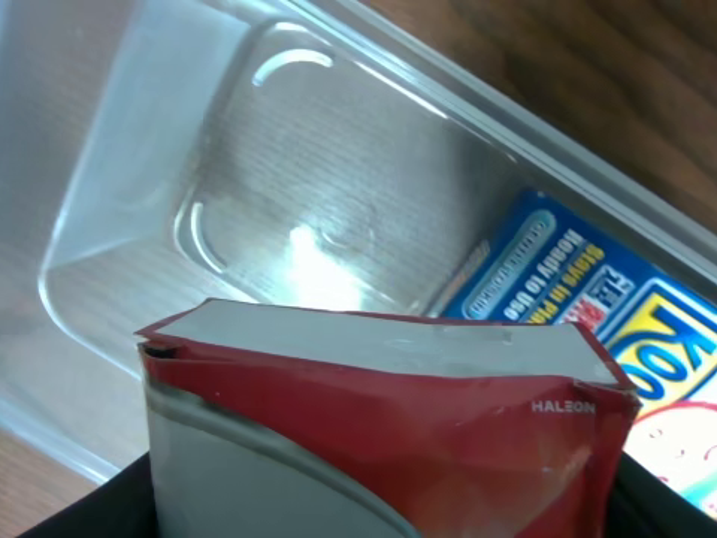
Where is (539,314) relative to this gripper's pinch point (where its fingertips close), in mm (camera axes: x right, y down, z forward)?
(56, -19, 68)

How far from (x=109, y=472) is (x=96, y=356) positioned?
0.233 ft

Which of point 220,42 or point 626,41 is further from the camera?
point 220,42

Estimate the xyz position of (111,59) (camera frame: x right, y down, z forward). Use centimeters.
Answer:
(-9.6, -8.2, 19.4)

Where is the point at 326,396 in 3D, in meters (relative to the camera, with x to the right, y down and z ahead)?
(-0.004, 0.017, 0.064)

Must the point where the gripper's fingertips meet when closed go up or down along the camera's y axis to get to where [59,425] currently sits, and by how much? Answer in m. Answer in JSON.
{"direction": "down", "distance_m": 0.047}

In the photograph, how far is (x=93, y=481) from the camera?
273mm

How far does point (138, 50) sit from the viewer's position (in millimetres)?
191

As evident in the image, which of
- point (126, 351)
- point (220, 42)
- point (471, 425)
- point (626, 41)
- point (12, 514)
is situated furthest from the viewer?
point (12, 514)

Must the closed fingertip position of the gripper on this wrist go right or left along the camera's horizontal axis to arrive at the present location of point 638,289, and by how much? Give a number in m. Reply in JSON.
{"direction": "right", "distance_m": 0.087}

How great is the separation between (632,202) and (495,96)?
0.07 metres

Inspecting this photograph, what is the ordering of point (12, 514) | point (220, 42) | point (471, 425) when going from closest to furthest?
point (471, 425)
point (220, 42)
point (12, 514)

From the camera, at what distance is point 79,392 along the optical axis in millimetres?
252

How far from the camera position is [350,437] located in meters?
0.06

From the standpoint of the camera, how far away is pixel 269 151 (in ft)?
0.64

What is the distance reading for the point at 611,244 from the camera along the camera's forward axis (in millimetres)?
152

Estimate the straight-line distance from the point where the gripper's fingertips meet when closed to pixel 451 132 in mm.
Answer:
124

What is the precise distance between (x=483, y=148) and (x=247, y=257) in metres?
0.11

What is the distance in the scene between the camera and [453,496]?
6.4 centimetres

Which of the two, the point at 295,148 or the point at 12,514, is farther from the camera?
the point at 12,514

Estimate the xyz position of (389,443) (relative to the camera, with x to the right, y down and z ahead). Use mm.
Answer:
(4, 23, 63)

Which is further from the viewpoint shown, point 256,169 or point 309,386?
point 256,169

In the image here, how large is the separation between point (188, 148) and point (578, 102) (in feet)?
0.50

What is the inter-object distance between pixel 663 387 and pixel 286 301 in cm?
15.1

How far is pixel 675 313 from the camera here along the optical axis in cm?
15.5

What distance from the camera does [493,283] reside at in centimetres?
16.2

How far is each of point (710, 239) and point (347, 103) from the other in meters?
0.15
